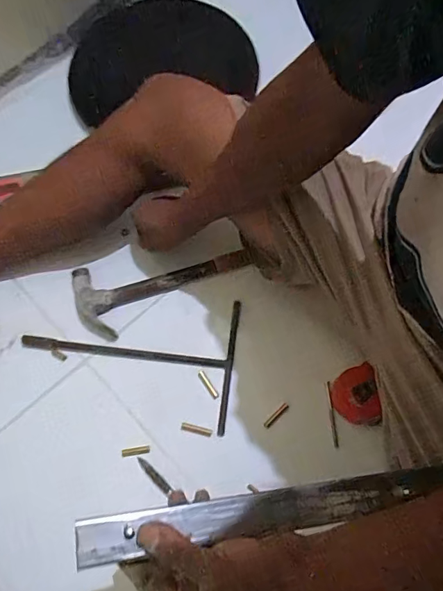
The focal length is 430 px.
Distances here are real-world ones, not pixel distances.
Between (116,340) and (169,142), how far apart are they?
0.289 m

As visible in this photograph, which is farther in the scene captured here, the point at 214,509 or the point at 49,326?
the point at 49,326

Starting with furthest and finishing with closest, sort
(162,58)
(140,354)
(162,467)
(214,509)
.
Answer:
(162,58)
(140,354)
(162,467)
(214,509)

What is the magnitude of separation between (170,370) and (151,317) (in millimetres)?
87

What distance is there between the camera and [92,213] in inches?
26.16

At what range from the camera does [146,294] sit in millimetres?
656

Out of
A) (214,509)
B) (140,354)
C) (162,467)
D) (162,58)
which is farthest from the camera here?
(162,58)

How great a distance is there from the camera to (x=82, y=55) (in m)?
0.835

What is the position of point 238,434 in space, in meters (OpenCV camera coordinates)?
(0.023, 0.187, 0.571)

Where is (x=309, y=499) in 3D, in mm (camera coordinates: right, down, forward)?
(74, 172, 354)

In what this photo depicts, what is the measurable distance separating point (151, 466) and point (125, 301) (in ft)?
0.793

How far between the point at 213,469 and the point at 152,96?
19.31 inches

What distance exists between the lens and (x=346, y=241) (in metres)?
0.525

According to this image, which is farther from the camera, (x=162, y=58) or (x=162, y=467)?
(x=162, y=58)

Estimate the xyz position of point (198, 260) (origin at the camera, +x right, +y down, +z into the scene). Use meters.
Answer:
(-0.035, -0.051, 0.663)

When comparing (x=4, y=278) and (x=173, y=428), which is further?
(x=4, y=278)

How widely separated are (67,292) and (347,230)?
0.419m

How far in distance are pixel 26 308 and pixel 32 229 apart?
4.65 inches

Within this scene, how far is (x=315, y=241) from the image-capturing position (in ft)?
1.760

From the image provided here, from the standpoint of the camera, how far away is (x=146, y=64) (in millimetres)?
919

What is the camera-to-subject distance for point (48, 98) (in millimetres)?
893

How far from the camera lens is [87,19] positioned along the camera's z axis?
821mm

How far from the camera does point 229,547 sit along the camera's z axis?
1.050 feet
